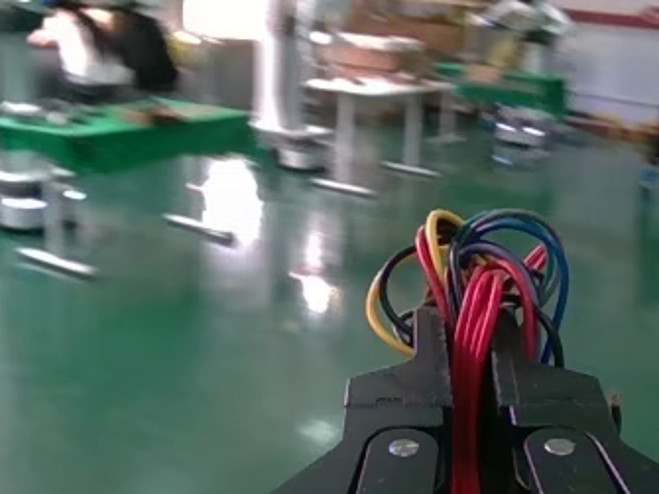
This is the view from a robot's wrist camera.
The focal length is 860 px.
- the spot at pixel 152,36 vs the spot at pixel 56,260 closest: the spot at pixel 56,260
- more distant: the spot at pixel 622,203 or the spot at pixel 119,323: the spot at pixel 622,203
- measured depth of the spot at pixel 24,50: 4.72 m
- camera depth of the spot at pixel 150,123: 4.17 m
- lens-to-spot at pixel 46,317 distance: 3.69 m
